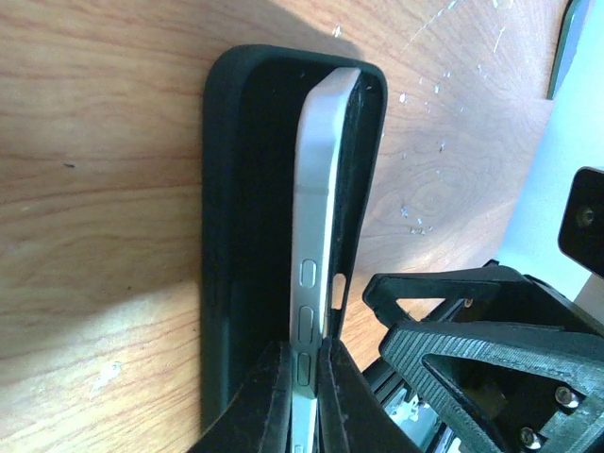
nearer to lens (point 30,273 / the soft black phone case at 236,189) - point 30,273
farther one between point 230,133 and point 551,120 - point 551,120
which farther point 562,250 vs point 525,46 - point 525,46
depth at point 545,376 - 0.123 metres
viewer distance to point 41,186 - 0.070 metres
